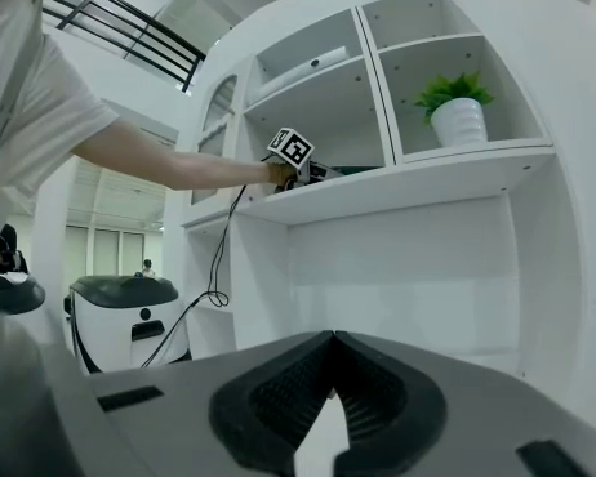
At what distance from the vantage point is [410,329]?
43.1 cm

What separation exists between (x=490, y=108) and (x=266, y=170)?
1.855ft

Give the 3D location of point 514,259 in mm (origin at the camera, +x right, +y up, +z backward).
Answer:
(521, -54, -296)

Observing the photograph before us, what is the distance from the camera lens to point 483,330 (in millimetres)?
322

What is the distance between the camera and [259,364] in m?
0.074

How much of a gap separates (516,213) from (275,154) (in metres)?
0.591

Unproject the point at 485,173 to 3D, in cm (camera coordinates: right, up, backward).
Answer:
(33.1, 12.2, -24.1)

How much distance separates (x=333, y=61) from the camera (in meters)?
0.379

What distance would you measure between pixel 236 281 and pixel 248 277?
0.037m

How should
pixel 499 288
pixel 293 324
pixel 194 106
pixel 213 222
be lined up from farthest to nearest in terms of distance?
pixel 194 106
pixel 293 324
pixel 213 222
pixel 499 288

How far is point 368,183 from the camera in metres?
0.336

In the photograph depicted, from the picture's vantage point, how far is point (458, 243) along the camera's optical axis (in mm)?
387

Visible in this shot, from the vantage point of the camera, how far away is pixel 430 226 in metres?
0.433

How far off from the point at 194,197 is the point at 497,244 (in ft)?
2.960

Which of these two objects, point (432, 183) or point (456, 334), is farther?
point (456, 334)

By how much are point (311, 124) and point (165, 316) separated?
102.5 cm

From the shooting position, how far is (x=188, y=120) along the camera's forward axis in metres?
1.482

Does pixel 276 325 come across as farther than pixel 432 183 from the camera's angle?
Yes

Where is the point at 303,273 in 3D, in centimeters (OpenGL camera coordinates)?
(1.7, -11.7, -64.0)

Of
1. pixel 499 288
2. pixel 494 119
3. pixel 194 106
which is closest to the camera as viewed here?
pixel 494 119

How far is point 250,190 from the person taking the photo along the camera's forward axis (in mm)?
556

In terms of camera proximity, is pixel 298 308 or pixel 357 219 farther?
pixel 298 308

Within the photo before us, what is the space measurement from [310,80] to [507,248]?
0.663 m
